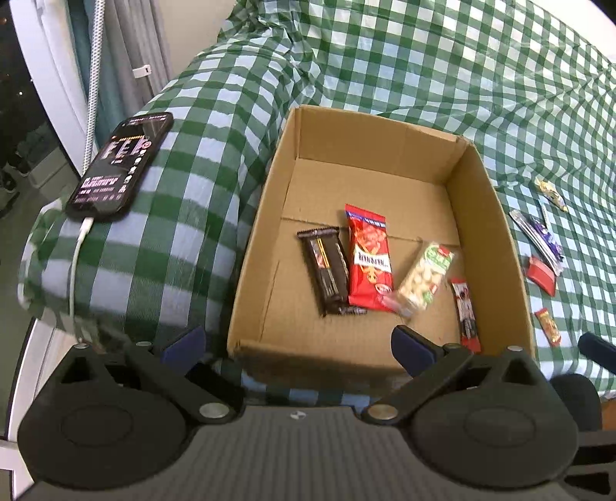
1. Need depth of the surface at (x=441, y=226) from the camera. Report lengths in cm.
~38.7 cm
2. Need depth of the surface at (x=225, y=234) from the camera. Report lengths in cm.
~29.5 cm
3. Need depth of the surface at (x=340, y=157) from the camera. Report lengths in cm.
~43.0 cm
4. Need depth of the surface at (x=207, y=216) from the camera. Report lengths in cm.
~26.7 cm
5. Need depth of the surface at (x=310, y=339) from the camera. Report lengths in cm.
~29.7 cm
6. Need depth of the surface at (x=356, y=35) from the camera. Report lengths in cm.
~47.7 cm
